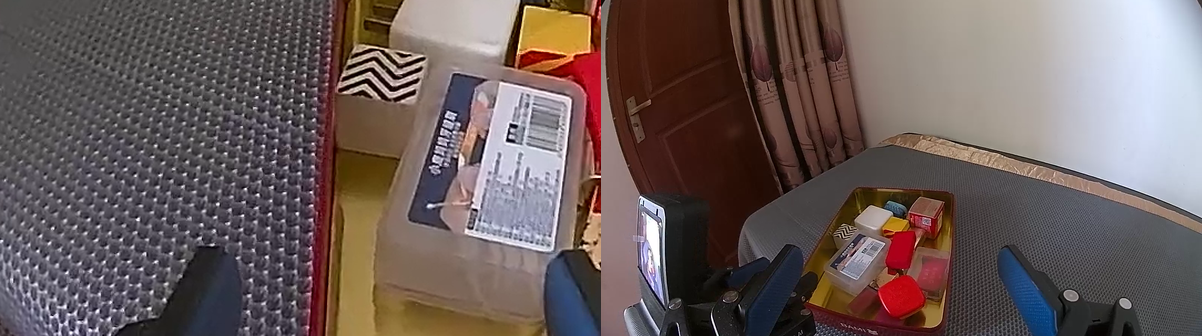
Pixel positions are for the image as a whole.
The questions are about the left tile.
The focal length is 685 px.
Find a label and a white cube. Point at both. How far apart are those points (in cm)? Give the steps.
Label: at (482, 190), depth ≈ 20.8 cm
White cube: at (456, 16), depth ≈ 28.7 cm
Offset across the image ≈ 6.0 cm
Depth offset = 28.7 − 20.8 = 7.9 cm
Straight-line distance = √(offset across the image² + depth offset²) = √(6.0² + 7.9²) = 9.9 cm
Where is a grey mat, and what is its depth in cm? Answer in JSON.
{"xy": [94, 110], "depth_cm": 29.0}
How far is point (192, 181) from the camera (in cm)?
26.2
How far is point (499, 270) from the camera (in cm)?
19.0
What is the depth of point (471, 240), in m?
0.19
